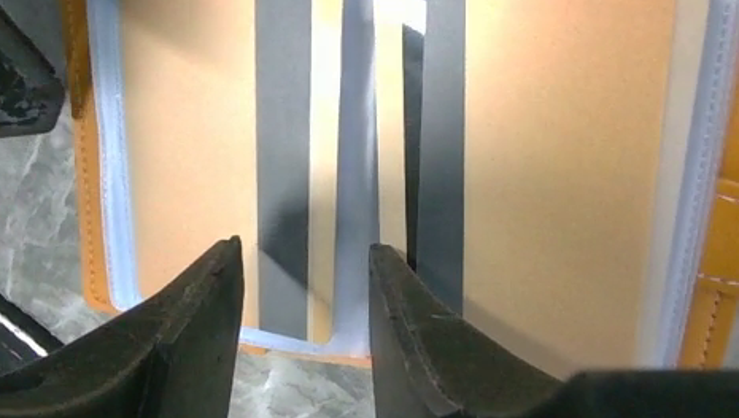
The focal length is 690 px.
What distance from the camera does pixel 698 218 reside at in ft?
0.45

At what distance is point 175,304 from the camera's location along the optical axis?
10.4 centimetres

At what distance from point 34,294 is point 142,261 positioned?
0.05 meters

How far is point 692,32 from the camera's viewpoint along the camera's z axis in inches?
4.96

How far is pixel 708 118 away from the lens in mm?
131

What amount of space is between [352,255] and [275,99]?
41mm

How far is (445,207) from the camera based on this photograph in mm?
150

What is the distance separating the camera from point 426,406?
6.7 cm

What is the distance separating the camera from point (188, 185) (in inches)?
6.66

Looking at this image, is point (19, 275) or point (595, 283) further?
point (19, 275)

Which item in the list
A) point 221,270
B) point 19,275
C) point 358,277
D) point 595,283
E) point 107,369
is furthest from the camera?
point 19,275

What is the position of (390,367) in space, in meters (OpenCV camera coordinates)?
(0.003, 0.023, 0.104)

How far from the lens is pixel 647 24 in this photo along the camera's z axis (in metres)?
0.13

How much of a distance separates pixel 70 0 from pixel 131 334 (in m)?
0.11

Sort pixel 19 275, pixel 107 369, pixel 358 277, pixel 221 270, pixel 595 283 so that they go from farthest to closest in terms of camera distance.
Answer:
pixel 19 275
pixel 358 277
pixel 595 283
pixel 221 270
pixel 107 369

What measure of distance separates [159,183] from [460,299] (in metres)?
0.08

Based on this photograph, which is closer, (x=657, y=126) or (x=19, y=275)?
(x=657, y=126)

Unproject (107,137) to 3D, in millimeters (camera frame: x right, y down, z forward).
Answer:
(-67, -18, 172)

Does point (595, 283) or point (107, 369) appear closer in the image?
point (107, 369)

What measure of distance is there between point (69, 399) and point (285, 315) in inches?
4.45

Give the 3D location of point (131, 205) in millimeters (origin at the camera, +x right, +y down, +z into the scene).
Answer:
(-62, -1, 177)

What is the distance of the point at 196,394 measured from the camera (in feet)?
0.34
